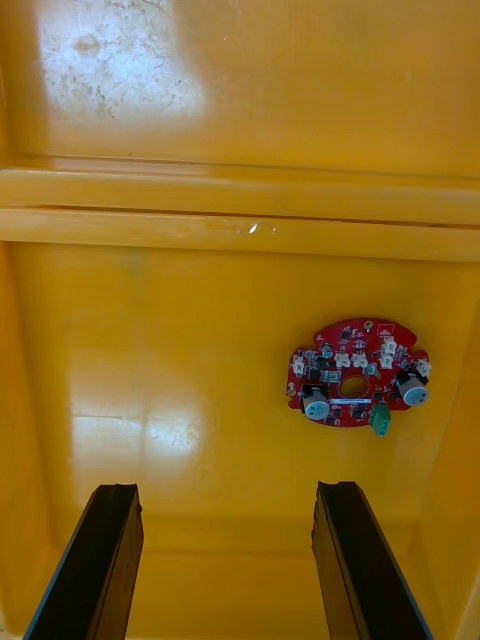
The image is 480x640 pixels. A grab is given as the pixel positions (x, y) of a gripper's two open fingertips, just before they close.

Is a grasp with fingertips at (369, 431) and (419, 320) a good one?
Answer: Yes

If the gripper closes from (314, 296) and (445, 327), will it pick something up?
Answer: No

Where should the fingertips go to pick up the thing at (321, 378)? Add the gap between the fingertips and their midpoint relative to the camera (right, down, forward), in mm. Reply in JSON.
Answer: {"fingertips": [[304, 327], [432, 356]], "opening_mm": 90, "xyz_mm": [92, 21, 259]}

